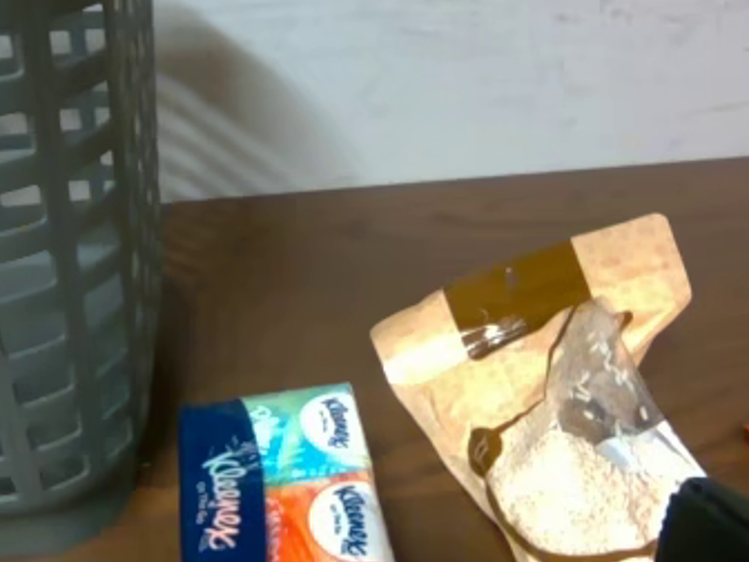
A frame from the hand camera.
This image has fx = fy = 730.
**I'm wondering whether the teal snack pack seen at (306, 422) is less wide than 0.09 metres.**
Yes

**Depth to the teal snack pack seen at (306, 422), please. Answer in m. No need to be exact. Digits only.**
0.29

